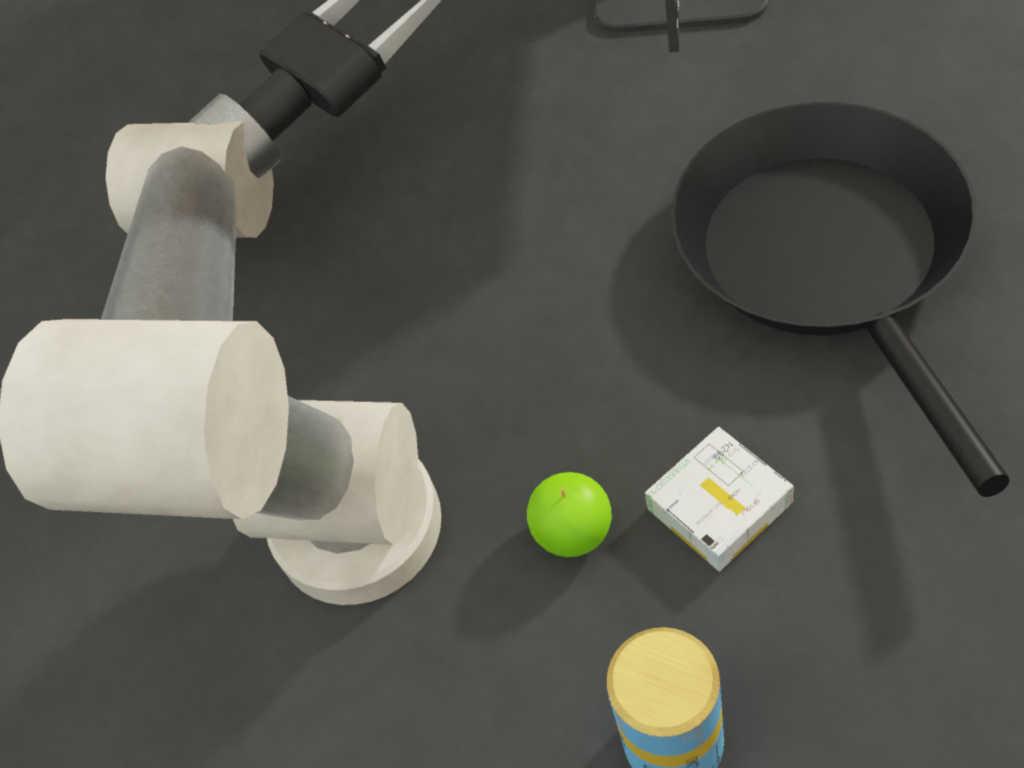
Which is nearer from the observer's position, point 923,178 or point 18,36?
point 923,178

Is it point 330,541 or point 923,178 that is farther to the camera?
point 923,178

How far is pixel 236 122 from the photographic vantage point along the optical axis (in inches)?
40.24

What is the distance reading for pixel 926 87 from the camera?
1090 mm

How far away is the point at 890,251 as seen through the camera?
99.1 centimetres

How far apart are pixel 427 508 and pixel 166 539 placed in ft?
0.734

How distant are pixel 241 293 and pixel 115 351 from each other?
0.516 m

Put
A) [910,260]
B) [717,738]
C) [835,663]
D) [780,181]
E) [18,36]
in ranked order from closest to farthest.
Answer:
1. [717,738]
2. [835,663]
3. [910,260]
4. [780,181]
5. [18,36]

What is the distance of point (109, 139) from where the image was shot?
4.063 feet

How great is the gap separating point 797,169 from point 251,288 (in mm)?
498

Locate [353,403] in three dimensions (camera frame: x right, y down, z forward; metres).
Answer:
(-0.112, 0.014, 0.852)

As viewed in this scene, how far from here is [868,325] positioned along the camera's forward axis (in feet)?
3.007

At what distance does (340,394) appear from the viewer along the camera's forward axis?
1009mm

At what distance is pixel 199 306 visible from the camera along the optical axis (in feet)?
2.236

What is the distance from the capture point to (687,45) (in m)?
1.173

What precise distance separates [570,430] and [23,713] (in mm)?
463

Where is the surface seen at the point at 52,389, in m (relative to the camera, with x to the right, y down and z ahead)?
(-0.220, 0.003, 0.577)
